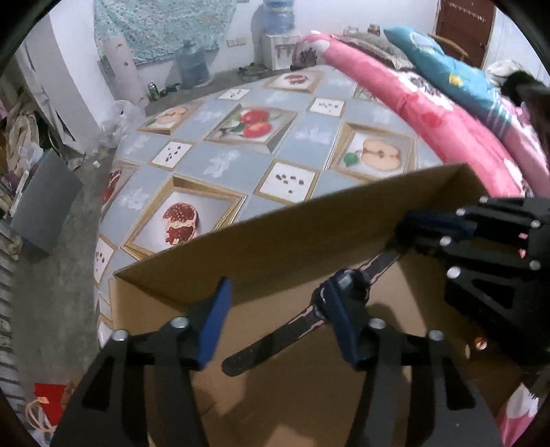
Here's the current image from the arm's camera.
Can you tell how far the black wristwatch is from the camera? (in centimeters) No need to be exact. ~18 cm.
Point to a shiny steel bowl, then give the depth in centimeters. Not in frame.
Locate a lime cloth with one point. Not in this picture.
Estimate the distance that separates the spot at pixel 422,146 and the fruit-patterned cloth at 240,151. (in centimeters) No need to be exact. ~30 cm.
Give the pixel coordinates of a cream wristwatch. No cream wristwatch visible.
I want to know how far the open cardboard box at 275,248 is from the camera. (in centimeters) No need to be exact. ~15 cm.
